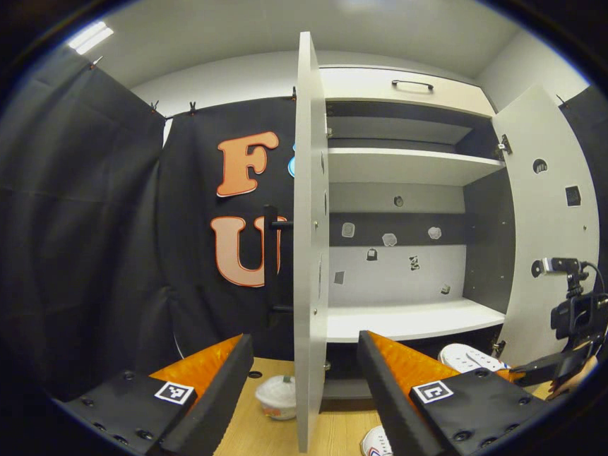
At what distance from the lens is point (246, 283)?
2.962 feet

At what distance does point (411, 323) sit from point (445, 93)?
0.737 meters

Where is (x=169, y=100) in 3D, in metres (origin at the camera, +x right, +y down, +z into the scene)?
(-0.846, -0.914, 1.012)

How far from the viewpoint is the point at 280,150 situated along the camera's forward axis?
90.0 cm

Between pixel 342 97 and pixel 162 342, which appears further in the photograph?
pixel 162 342

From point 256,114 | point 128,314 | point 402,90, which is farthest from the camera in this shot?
point 256,114

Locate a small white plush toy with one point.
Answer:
(277,398)

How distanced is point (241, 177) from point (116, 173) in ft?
1.930

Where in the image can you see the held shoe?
(468,358)

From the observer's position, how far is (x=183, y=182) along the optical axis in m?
0.935

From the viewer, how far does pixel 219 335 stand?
0.908 metres

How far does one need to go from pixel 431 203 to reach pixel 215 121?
1045 mm

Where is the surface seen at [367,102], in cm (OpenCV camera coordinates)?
(17.0, -38.6, 50.7)

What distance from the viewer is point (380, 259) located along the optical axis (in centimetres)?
69.9

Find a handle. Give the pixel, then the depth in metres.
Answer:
[412,83], 0.470 metres

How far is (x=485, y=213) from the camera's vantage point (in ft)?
1.758

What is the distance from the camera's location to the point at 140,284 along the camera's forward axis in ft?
2.531

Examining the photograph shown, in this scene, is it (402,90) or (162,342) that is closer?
(402,90)

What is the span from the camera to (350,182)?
2.363ft

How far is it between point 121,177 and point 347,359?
119.2 centimetres
